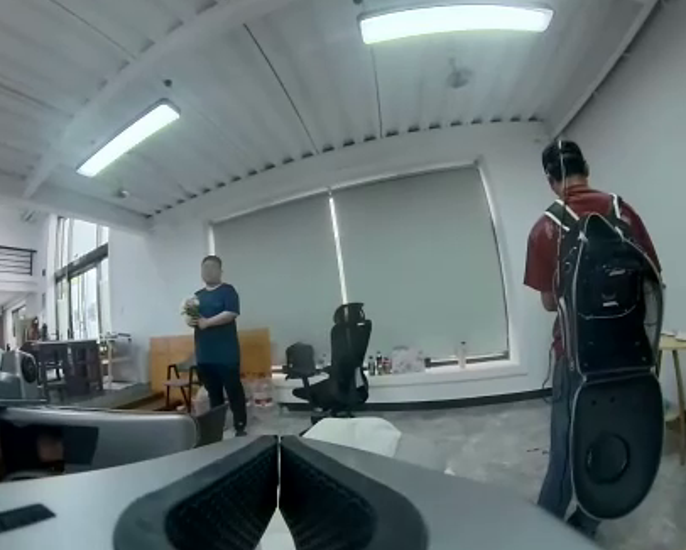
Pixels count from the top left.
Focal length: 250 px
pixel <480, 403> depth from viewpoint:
241.3 centimeters.
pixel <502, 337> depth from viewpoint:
266.8 centimeters.
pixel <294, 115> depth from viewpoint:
227.7 centimeters.
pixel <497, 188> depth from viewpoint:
271.8 centimeters.
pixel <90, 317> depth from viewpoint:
387.4 centimeters.
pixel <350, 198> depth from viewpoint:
317.3 centimeters.
